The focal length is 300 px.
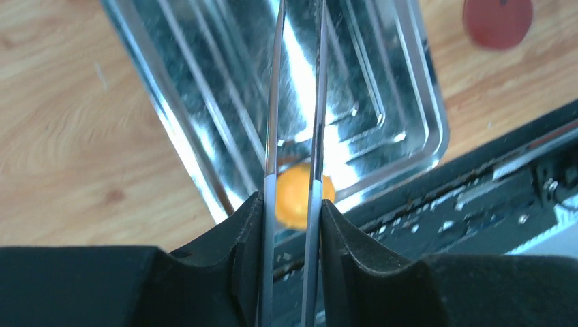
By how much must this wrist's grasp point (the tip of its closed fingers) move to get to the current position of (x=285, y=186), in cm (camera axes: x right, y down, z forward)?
(-0.7, -0.1, 11.7)

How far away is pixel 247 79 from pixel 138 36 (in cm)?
9.5

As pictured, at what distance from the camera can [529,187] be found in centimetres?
36.7

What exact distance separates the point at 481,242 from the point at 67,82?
18.47 inches

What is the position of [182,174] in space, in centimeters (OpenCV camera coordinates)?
(-10.4, 0.7, 27.4)

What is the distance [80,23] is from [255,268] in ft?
0.833

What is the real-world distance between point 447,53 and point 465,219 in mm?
196

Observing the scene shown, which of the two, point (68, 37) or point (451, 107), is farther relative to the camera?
point (451, 107)

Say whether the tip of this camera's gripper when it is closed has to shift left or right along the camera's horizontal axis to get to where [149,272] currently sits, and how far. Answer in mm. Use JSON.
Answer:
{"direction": "left", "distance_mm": 16}

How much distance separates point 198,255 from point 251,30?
0.235 metres

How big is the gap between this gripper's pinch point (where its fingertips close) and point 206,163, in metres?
0.150

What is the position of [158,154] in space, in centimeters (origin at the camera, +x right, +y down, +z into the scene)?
(-12.3, -1.0, 26.6)

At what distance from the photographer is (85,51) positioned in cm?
23.7

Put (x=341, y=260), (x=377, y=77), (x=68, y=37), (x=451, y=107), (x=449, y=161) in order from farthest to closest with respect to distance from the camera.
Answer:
(x=449, y=161)
(x=451, y=107)
(x=377, y=77)
(x=68, y=37)
(x=341, y=260)

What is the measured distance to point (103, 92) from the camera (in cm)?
24.6

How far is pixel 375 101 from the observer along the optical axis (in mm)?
299

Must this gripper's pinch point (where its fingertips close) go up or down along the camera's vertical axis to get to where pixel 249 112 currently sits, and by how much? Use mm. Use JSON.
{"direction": "up", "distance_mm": 69}

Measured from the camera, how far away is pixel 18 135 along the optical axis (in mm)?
239

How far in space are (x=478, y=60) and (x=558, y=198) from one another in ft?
0.706

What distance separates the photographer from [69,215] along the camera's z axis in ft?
0.852

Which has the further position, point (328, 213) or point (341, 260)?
point (328, 213)

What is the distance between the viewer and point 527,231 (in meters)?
0.377

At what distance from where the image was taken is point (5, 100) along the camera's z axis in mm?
232

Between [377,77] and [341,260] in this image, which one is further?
[377,77]

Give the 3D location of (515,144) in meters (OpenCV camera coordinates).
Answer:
(0.274, -0.028, 0.359)

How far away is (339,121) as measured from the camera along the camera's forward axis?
29.5 cm

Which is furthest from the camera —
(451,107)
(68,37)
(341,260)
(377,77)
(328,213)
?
(451,107)
